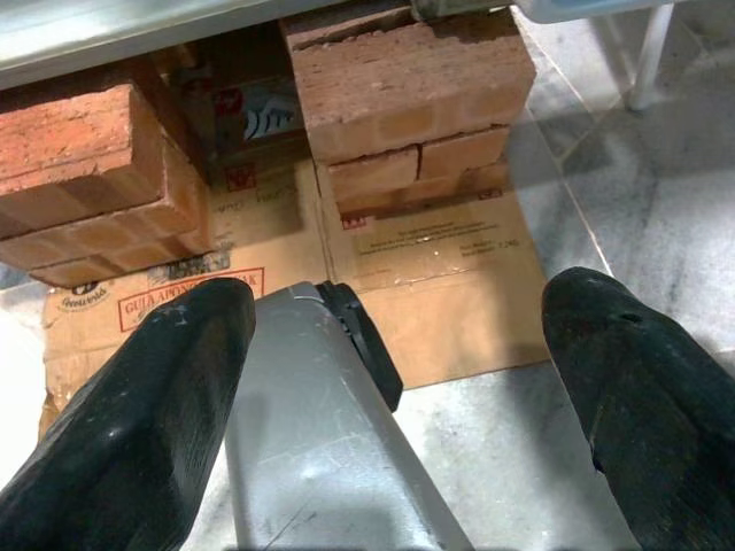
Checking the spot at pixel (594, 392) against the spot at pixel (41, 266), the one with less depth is the spot at pixel (594, 392).
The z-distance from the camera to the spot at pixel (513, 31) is forty-one centimetres.
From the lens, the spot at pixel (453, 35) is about forty-two centimetres away.
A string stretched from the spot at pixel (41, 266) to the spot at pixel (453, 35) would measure fifty-one centimetres.
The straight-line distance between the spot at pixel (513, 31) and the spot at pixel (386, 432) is forty centimetres.
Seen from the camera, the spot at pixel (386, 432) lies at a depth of fourteen centimetres.
